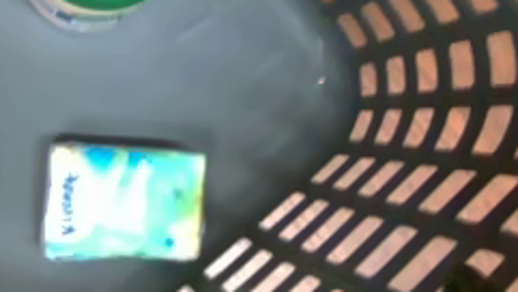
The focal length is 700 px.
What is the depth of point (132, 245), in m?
0.33
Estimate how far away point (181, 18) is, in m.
0.38
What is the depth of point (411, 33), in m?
0.33
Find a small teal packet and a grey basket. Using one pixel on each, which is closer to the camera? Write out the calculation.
Small teal packet: pixel (125, 190), depth ~ 32.8 cm
Grey basket: pixel (493, 39), depth ~ 29.1 cm
Depths: 29.1 < 32.8
Closer: grey basket
